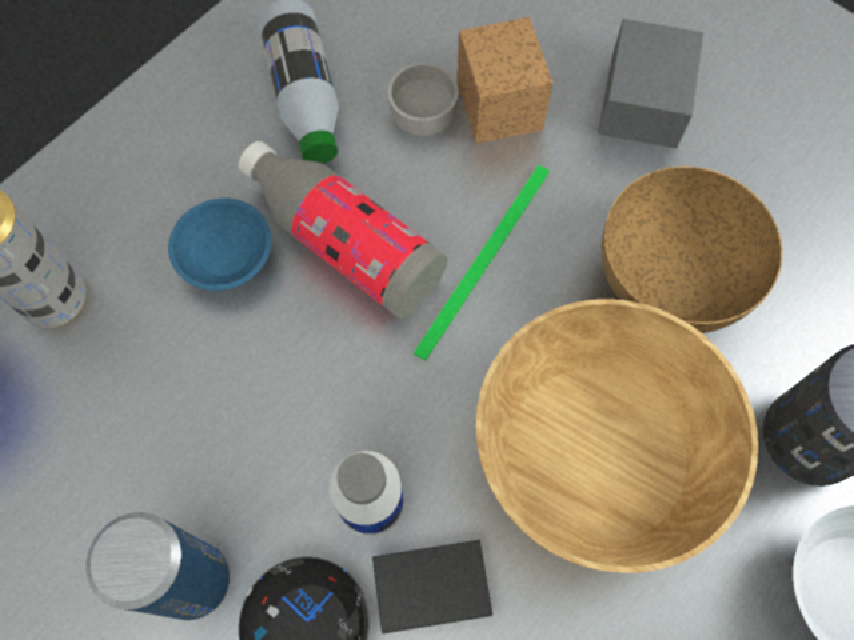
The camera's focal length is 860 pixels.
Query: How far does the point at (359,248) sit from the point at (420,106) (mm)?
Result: ~176 mm
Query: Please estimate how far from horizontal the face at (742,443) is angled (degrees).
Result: ~80 deg
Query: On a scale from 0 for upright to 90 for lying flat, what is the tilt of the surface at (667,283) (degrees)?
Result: ~90 deg
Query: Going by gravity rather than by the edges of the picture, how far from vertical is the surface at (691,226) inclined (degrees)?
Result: ~47 deg
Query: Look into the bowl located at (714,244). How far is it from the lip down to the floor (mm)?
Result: ~59 mm
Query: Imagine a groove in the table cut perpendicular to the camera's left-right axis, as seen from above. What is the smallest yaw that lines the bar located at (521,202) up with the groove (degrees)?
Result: ~33 deg
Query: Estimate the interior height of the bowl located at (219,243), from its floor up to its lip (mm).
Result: ~18 mm
